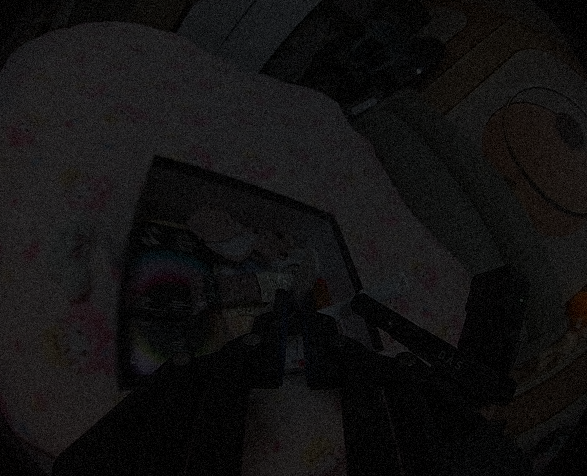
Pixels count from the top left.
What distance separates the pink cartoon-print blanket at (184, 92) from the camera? 46.2 cm
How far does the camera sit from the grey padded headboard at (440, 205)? 80.9 cm
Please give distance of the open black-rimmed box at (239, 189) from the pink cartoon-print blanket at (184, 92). 43.1 cm
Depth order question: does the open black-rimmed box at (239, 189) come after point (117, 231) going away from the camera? yes
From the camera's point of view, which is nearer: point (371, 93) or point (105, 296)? point (105, 296)
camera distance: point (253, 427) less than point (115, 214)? yes
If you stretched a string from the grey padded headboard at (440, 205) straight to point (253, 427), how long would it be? 98.8 cm
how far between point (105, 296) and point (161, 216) 14.6 cm
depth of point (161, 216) 28.6 cm
